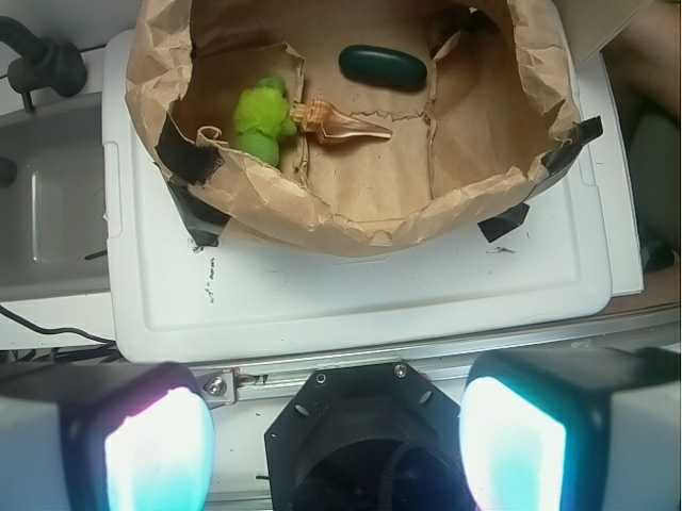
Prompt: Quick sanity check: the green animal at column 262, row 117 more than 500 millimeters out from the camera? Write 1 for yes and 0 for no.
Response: 0

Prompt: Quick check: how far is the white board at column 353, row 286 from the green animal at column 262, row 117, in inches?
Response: Approximately 5.7 inches.

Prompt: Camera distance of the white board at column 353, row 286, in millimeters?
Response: I'd estimate 280 millimeters.

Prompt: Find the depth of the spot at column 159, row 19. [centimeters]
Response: Looks like 18.0 centimeters.

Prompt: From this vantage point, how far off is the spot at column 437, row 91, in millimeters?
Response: 282 millimeters from the camera.

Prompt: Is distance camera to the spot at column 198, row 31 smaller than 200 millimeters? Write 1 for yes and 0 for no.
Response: 0

